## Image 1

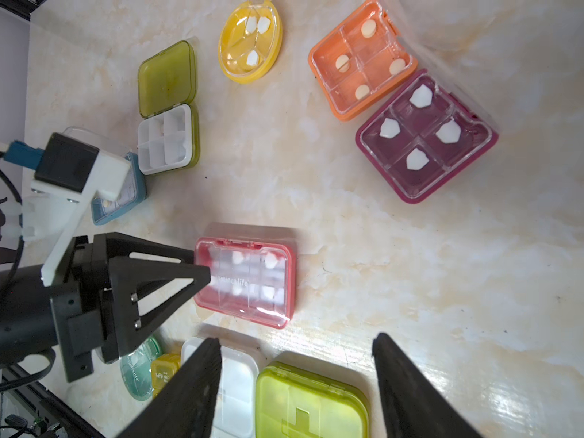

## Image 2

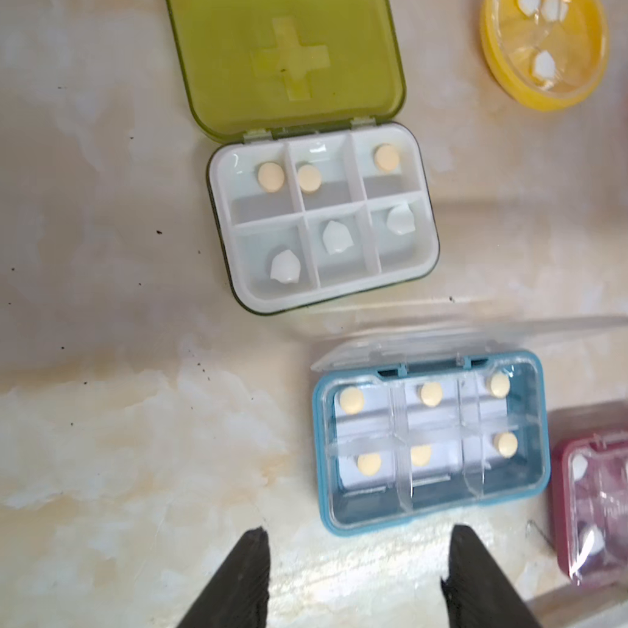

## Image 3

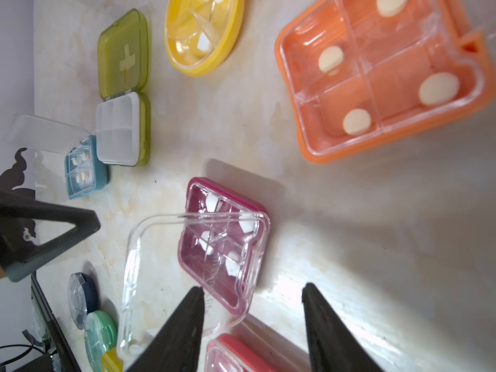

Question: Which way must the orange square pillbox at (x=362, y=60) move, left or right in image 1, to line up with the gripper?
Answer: left

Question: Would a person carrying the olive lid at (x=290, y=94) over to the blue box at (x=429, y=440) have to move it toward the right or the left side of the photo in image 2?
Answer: right

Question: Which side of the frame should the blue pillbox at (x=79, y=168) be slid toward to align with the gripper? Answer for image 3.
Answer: right

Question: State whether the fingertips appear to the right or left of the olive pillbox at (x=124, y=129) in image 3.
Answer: right

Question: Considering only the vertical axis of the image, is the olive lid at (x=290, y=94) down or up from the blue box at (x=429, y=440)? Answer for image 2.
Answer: up

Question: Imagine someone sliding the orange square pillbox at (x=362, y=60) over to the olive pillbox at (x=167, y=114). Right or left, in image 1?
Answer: left

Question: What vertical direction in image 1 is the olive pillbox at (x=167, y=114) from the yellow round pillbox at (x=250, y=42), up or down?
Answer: down

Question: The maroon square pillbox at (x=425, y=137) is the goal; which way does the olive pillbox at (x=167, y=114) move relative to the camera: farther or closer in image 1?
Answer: closer

